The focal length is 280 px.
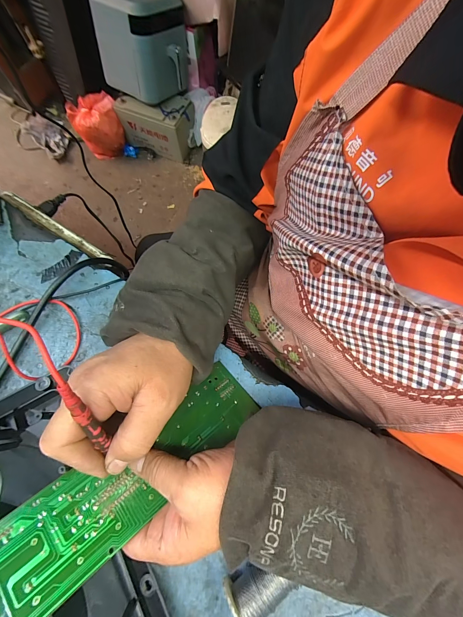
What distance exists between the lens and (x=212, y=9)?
121.5 centimetres

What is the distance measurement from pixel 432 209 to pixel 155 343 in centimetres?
20.0

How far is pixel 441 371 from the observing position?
152 mm

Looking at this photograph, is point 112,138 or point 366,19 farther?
point 112,138

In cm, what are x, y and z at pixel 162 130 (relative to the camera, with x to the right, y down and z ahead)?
(-33.4, -86.4, 134.4)

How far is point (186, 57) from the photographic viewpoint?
1307mm

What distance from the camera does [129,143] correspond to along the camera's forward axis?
1.525 m

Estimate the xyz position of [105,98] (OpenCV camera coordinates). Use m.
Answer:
(-0.606, -1.009, 1.333)

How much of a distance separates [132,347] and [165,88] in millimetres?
1506

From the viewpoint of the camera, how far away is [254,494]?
0.596ft

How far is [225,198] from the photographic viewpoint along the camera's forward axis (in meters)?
0.316

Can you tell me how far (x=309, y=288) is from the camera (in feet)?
0.702

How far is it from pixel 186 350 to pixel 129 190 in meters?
1.459

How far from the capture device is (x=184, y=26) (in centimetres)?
128.7

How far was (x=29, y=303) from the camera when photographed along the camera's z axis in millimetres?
323

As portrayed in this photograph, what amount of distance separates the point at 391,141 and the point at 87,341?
0.325 m

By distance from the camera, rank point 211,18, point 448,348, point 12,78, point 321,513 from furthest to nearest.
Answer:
point 12,78 → point 211,18 → point 321,513 → point 448,348

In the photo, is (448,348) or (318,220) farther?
(318,220)

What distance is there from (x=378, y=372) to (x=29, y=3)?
189.3 cm

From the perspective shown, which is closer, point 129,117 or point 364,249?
point 364,249

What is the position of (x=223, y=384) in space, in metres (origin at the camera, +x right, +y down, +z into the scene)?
(-0.009, 0.079, 0.286)

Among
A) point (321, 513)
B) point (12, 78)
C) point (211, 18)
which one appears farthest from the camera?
point (12, 78)

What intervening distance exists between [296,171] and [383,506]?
0.249m
